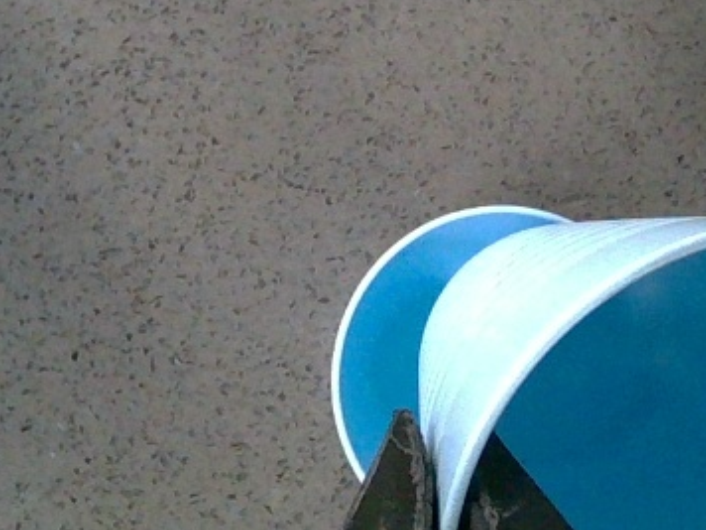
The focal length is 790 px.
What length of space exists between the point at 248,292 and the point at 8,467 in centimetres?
8.8

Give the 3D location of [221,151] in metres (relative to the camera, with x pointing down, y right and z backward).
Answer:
(-0.036, -0.042, -0.253)

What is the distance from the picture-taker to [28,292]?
0.243 meters

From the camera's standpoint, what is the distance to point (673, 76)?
0.888ft

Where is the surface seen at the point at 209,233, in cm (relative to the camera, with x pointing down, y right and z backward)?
(-1.0, -4.5, -25.0)

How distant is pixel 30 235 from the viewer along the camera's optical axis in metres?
0.245

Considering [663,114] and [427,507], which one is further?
[663,114]

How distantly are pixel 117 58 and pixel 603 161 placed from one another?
0.164 metres

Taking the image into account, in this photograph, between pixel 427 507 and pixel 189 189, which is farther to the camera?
pixel 189 189

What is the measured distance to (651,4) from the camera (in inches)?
10.75

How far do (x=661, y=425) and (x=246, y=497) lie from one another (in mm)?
133

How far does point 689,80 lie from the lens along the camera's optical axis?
27.1 cm

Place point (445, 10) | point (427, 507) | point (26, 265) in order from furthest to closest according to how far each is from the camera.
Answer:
point (445, 10) > point (26, 265) > point (427, 507)

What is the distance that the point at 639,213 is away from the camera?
264 millimetres

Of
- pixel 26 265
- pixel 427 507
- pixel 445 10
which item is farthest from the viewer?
pixel 445 10

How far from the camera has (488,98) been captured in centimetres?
26.3

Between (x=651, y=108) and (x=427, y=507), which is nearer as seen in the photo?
(x=427, y=507)

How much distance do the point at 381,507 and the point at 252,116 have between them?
0.636 feet

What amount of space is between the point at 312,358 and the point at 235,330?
0.026 m

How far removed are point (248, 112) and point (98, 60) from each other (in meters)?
0.051

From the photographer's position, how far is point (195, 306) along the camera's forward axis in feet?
0.811

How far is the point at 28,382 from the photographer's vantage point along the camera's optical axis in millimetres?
240

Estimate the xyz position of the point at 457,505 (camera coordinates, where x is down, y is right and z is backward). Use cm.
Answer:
(2.5, 1.1, -8.2)
